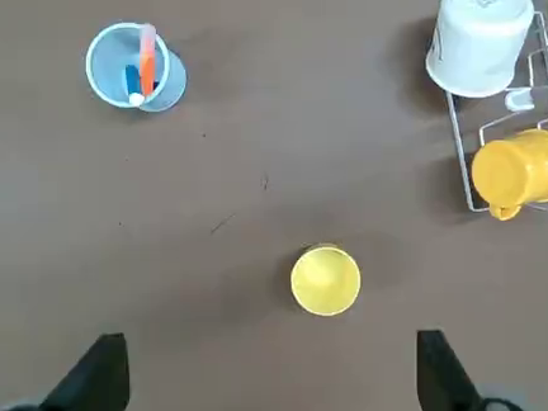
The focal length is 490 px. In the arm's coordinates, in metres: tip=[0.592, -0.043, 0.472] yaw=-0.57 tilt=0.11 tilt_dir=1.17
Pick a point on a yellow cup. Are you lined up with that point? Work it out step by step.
Yellow cup: pixel (325, 279)
Where the gripper would land: (305, 201)
Error right in the picture ≈ 0.023 m
Error up in the picture ≈ -0.090 m
Picture right, in the arm's axes = (cos(yaw), sin(yaw)) = (cos(-0.57), sin(-0.57)) = (0.842, -0.540)
Picture up, in the arm's axes = (-sin(yaw), cos(yaw)) = (0.540, 0.842)
Move = error right · picture right + error up · picture up = 0.023 · (0.842, -0.540) + (-0.090) · (0.540, 0.842) = (-0.029, -0.088) m
Target = tip + move = (0.592, -0.043) + (-0.029, -0.088) = (0.563, -0.131) m
Length of the move = √((-0.029)² + (-0.088)²) = 0.093 m
Lined up (within 0.02 m)? 0.093 ≥ 0.02, so no
